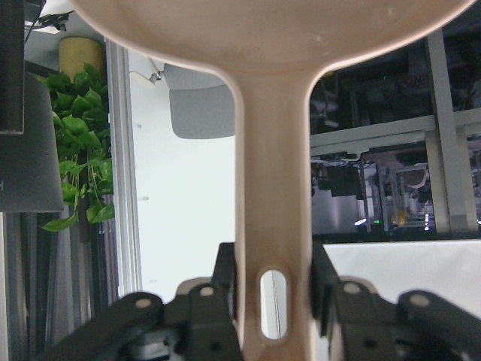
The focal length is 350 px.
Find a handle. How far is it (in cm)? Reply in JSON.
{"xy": [273, 171], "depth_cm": 13.5}
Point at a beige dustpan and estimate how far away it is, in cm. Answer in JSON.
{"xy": [269, 48], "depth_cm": 16.3}
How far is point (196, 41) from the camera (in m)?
0.166
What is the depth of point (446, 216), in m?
1.043
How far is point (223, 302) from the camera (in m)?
0.098
